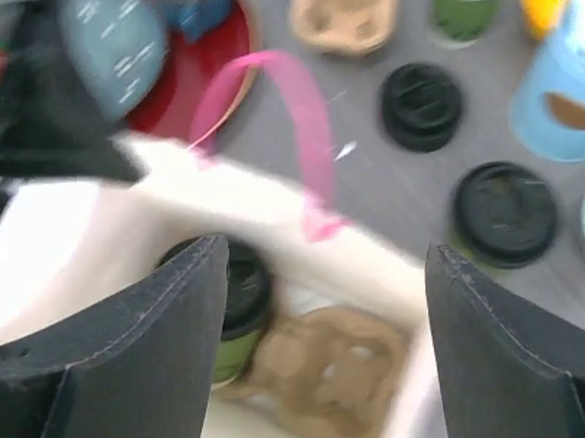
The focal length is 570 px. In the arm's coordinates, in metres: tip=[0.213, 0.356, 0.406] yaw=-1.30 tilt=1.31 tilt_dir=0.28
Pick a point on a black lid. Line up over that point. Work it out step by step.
Black lid: at (421, 99)
Where the gripper would land: (340, 390)
Offset right in the picture ≈ 0.080 m
Offset up in the picture ≈ 0.275 m
Picture right, in the arm's axes = (cos(yaw), sin(yaw)) = (cos(-1.30), sin(-1.30)) = (0.267, -0.964)
Picture up, in the arm's axes = (-sin(yaw), cos(yaw)) = (0.964, 0.267)
Move = offset right · picture right + offset up · picture up = 0.080 · (0.267, -0.964) + 0.275 · (0.964, 0.267) = (0.286, -0.004) m
New position = tip + move = (0.213, 0.356) + (0.286, -0.004) = (0.499, 0.352) m
Length of the move = √(0.286² + (-0.004)²) = 0.286 m
Lined up before moving (within 0.02 m)? 0.286 ≥ 0.02, so no
